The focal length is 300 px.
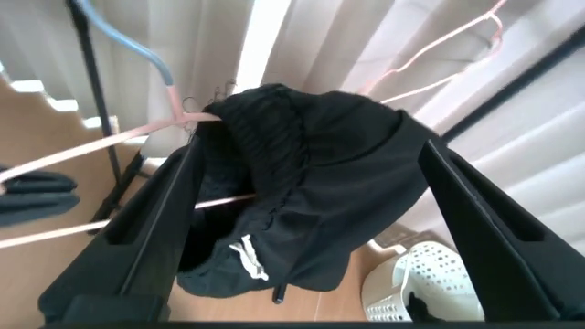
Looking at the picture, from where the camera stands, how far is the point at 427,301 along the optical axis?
1.245m

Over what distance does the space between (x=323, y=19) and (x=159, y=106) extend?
0.649 metres

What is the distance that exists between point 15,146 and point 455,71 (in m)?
1.471

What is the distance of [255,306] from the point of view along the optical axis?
3.636 ft

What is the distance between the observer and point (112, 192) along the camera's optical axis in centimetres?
110.8

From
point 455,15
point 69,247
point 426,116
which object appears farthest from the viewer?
point 69,247

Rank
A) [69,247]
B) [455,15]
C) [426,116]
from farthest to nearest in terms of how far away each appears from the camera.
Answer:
[69,247] → [426,116] → [455,15]

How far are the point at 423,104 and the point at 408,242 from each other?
78.4 centimetres

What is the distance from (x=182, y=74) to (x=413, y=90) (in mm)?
649

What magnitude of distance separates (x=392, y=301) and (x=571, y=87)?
0.902 metres

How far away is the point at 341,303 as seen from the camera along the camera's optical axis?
126.3 cm

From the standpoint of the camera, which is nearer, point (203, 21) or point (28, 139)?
point (203, 21)

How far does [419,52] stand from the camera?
67.3 cm

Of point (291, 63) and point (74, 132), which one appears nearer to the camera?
point (291, 63)

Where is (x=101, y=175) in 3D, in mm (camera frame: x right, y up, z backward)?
(-730, -40, -1120)

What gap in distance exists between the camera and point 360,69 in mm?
752

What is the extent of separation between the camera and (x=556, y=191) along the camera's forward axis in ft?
2.744

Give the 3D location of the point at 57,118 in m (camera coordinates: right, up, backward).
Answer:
(-0.941, 0.191, -1.167)

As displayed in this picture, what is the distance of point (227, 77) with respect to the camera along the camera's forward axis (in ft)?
2.749

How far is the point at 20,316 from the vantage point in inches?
35.10

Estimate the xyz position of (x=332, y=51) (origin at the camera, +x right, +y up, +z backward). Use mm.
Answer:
(104, 285, -732)

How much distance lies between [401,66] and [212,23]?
0.476 metres

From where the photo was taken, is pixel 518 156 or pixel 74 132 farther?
pixel 74 132
